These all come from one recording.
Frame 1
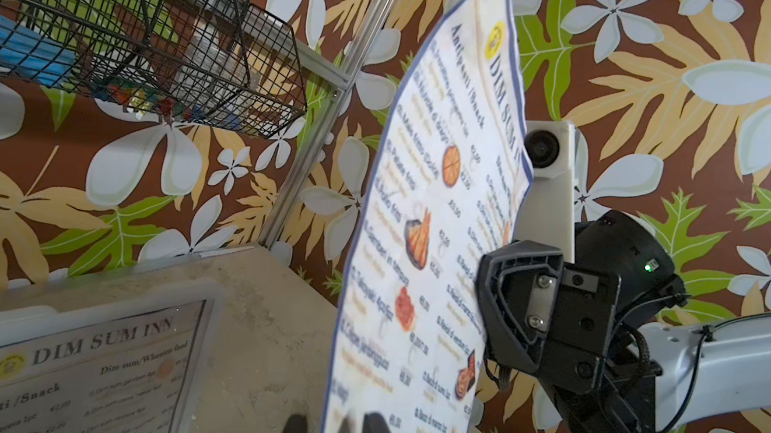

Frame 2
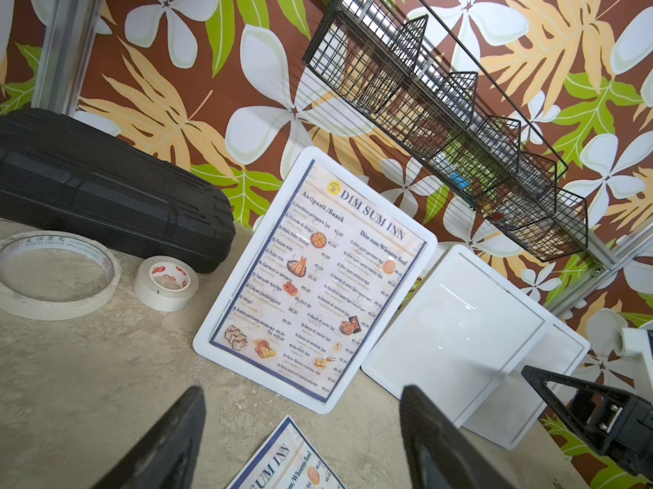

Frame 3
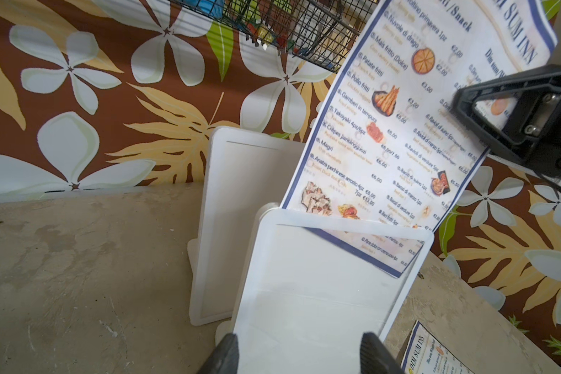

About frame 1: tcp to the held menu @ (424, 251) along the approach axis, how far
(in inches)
1.7 inches
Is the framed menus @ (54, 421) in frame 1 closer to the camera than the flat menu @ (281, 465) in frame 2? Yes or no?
yes
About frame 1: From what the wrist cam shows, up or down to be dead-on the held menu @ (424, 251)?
up
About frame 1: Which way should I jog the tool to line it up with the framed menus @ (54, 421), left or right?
left
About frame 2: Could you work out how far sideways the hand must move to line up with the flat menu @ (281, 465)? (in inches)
left by 0.9 inches
